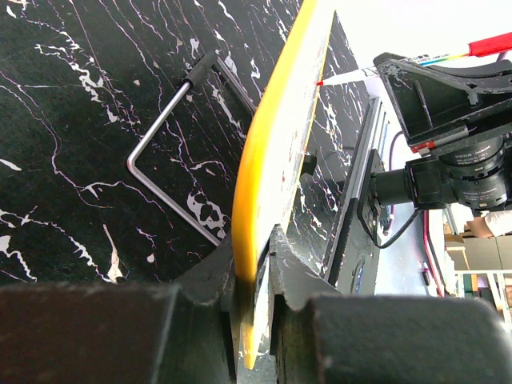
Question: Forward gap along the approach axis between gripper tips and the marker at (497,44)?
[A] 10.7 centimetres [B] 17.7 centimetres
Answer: B

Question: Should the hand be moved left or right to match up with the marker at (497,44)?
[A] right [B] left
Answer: A

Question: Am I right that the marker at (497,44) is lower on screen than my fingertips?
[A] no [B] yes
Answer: A

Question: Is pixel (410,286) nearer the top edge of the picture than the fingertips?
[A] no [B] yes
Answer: A

